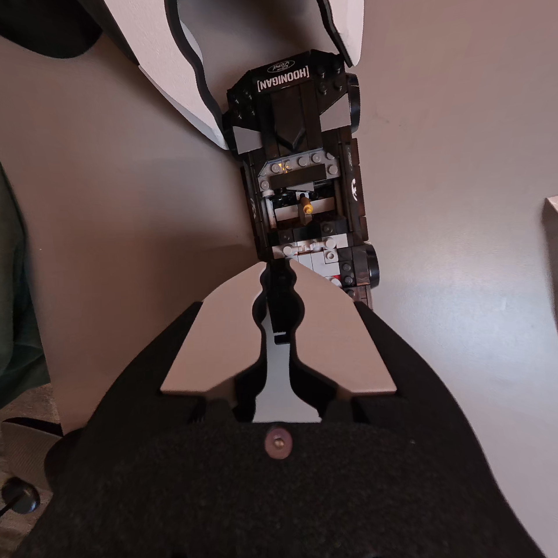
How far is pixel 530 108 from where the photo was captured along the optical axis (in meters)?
0.134

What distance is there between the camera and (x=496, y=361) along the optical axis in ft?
0.536

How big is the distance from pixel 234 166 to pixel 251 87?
0.156 ft

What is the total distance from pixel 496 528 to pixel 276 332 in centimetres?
12.1

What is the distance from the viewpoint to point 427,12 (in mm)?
133

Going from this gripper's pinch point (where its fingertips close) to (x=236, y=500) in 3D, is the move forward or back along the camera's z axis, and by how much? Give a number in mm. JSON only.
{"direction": "back", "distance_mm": 102}

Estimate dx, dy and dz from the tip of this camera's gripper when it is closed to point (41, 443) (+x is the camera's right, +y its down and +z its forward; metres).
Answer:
(-0.318, 0.229, 0.169)

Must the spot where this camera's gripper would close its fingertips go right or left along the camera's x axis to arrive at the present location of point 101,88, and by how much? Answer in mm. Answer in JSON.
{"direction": "left", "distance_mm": 129}

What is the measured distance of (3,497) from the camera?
1.344m

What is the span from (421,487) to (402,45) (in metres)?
0.205

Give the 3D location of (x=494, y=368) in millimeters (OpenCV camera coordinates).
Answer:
(151, 63, 165)

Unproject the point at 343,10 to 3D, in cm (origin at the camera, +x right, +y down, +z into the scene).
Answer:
(2.8, -11.5, 10.1)

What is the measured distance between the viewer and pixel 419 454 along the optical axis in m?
0.048

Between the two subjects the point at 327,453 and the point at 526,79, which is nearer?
the point at 327,453

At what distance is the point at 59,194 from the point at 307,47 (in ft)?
0.711

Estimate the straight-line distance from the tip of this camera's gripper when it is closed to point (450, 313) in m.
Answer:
0.125

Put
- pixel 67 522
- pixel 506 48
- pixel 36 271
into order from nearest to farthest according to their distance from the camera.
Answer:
1. pixel 67 522
2. pixel 506 48
3. pixel 36 271

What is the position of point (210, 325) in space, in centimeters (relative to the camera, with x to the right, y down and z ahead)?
(-2.5, 1.7, 8.4)

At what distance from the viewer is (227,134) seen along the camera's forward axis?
0.142 meters

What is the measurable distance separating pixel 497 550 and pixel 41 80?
1.046 ft

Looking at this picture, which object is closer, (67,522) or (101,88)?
(67,522)

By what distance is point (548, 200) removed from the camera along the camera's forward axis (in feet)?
0.461

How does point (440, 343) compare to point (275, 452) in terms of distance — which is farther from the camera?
point (440, 343)

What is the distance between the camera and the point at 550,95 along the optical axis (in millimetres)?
131

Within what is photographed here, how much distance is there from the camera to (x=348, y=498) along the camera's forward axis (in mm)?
42

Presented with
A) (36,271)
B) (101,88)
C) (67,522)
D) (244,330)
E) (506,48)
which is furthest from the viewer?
(36,271)
